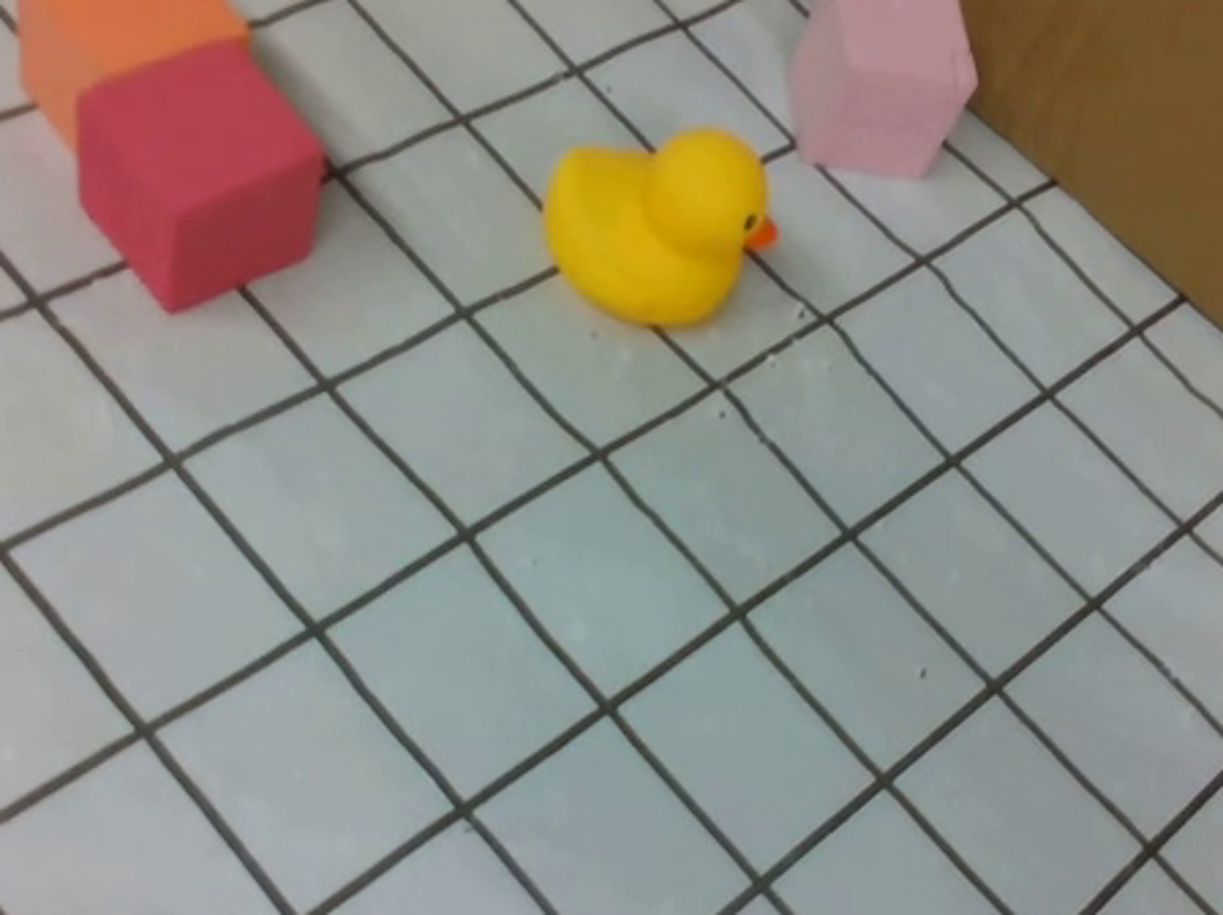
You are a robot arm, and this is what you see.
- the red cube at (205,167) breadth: 5.3 cm
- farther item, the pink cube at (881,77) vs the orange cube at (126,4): the pink cube
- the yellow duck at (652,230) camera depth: 38.0 cm
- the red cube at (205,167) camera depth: 34.0 cm
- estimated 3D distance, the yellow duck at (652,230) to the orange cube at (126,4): 12.3 cm
